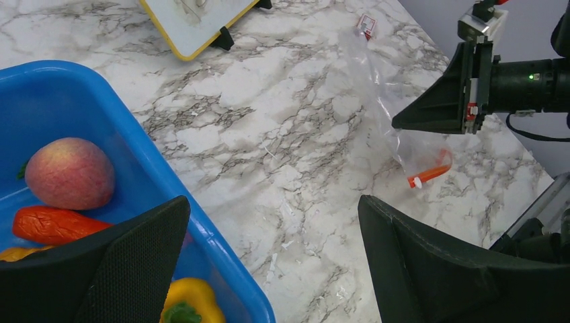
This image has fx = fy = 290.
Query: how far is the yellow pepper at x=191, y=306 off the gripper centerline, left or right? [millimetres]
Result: 73 mm left, more or less.
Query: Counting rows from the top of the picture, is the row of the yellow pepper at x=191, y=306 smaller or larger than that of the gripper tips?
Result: The row number is larger for the yellow pepper at x=191, y=306.
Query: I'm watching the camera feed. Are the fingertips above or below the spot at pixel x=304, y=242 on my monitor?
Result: The fingertips appear above the spot at pixel x=304, y=242 in the picture.
